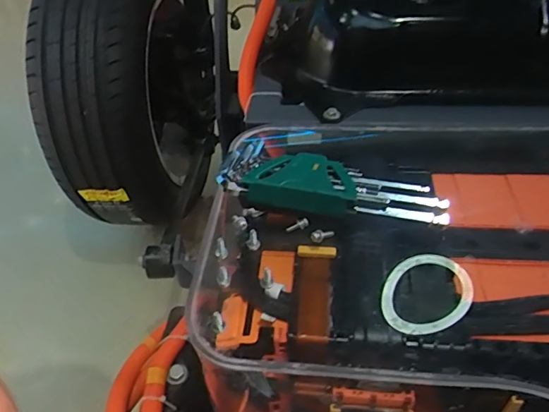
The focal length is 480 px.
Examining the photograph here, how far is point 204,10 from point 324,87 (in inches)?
17.49

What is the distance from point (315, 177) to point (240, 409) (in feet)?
0.686

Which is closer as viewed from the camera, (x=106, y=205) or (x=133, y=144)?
(x=133, y=144)

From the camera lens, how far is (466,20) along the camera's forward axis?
0.559m

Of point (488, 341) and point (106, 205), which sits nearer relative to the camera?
point (488, 341)

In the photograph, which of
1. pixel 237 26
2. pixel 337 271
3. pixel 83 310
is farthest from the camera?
pixel 83 310

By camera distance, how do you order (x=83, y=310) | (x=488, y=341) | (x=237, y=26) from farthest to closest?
1. (x=83, y=310)
2. (x=237, y=26)
3. (x=488, y=341)

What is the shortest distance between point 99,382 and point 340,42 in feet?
2.573

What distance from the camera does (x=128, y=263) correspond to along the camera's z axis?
3.765 feet

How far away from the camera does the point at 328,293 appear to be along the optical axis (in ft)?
1.016

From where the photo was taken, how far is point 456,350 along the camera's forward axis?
0.285 metres

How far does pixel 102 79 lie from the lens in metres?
0.778

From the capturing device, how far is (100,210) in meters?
0.926

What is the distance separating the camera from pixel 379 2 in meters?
0.581

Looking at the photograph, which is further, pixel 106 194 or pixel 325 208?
pixel 106 194

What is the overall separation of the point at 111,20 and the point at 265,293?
63.4cm

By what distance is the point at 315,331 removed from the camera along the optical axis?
295 mm

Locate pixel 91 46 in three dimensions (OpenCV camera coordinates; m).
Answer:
(-0.299, -0.261, 0.777)

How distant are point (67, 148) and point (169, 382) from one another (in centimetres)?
48.7

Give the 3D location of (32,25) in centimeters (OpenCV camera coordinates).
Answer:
(-39.9, -29.9, 78.7)

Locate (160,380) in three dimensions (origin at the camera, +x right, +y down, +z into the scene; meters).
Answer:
(-0.125, 0.191, 0.522)

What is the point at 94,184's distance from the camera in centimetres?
86.7

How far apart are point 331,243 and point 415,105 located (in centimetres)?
29.9
